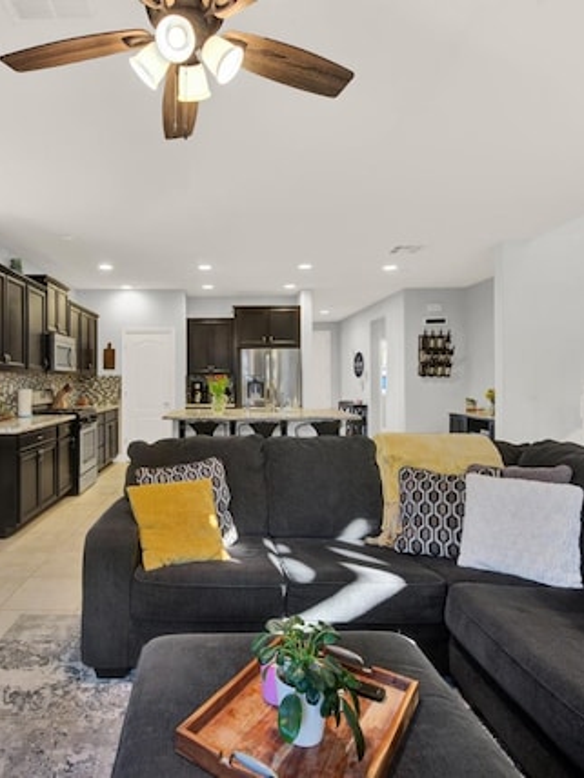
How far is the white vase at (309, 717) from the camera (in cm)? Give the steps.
Opposite edges: (277, 677), (316, 746)
Real size ≈ 16.9 cm
Apparent size = √((316 - 277)² + (746 - 677)²) = 79 px
Focal length ≈ 520 px
Distance from the camera = focal length × real size / apparent size = 520 × 16.9 / 79 = 111.2 cm
